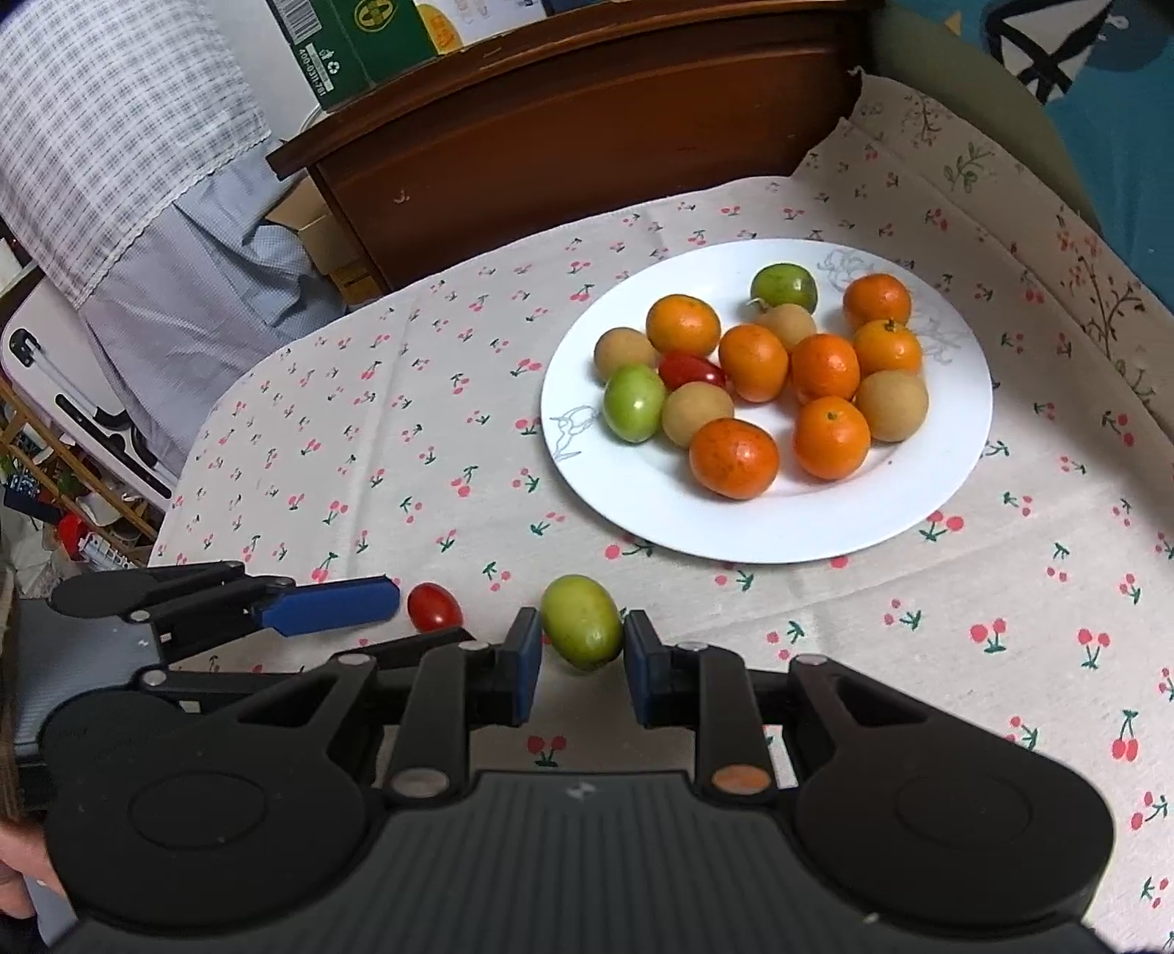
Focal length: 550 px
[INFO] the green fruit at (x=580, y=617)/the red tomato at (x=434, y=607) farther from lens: The red tomato.
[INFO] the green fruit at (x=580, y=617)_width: 2.0 cm.
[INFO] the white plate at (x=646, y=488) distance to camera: 20.8 cm.
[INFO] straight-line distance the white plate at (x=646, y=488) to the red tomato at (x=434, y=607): 9.3 cm.
